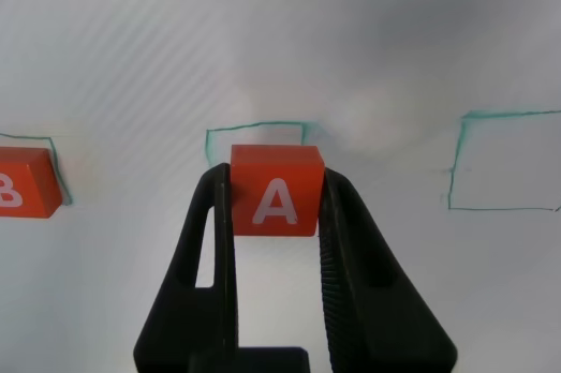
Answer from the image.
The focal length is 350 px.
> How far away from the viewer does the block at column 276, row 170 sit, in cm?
10.8 centimeters.
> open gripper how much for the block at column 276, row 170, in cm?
2.9 centimeters or so.
